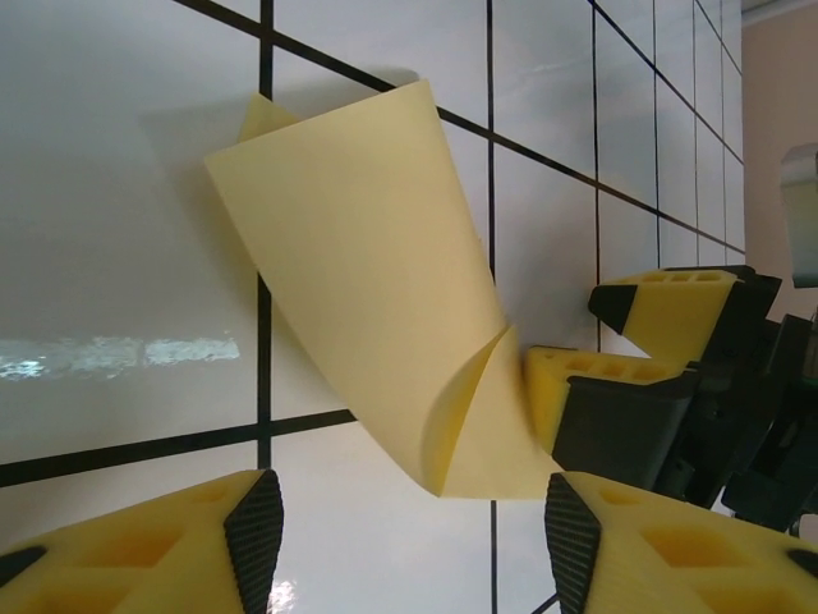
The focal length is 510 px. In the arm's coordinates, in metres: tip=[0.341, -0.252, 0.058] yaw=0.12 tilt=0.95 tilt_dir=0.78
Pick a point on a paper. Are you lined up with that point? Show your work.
Paper: pixel (371, 282)
Where the gripper would land, going straight down: (268, 454)
Gap right in the image: about 0.030 m
Gap up in the image: about 0.046 m
Image right, in the arm's axes = (cos(yaw), sin(yaw)) = (cos(0.12), sin(0.12)) = (0.993, 0.120)
Image up, in the arm's axes = (-sin(yaw), cos(yaw)) = (-0.120, 0.993)
Move = gap right * image right + gap up * image up = 0.030 * (0.993, 0.120) + 0.046 * (-0.120, 0.993) = (0.024, 0.049) m
Goal = tip + move = (0.341, -0.252) + (0.024, 0.049) = (0.365, -0.203) m
Length of the move = sqrt(0.024^2 + 0.049^2) = 0.055 m
Lined up (within 0.02 m)? 0.055 >= 0.02, so no
